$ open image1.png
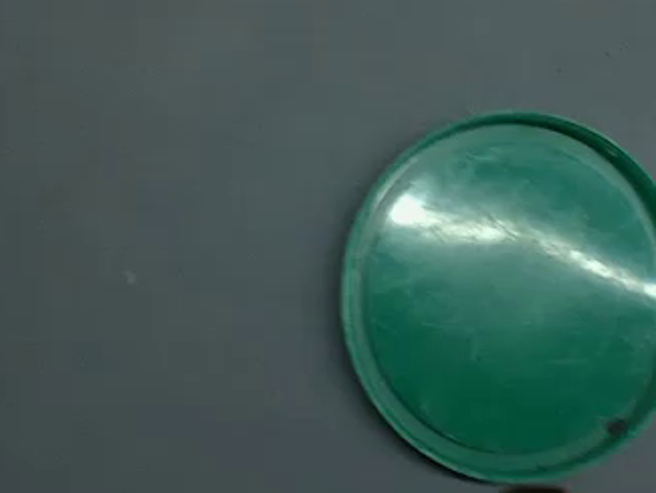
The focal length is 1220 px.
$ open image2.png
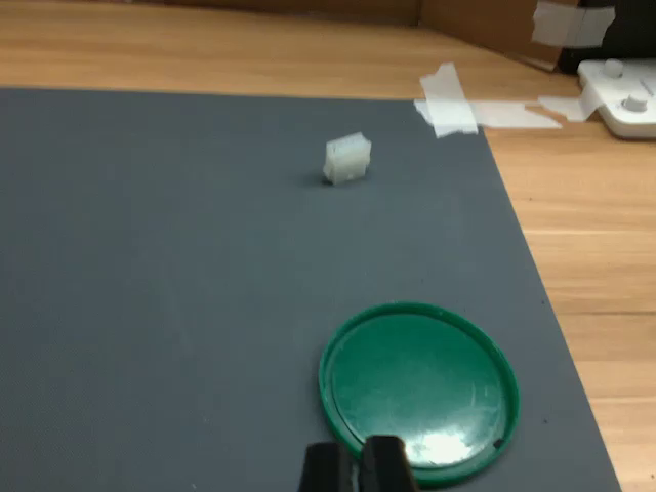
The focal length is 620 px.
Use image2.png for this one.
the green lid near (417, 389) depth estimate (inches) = 11
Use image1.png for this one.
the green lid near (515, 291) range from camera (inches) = 12
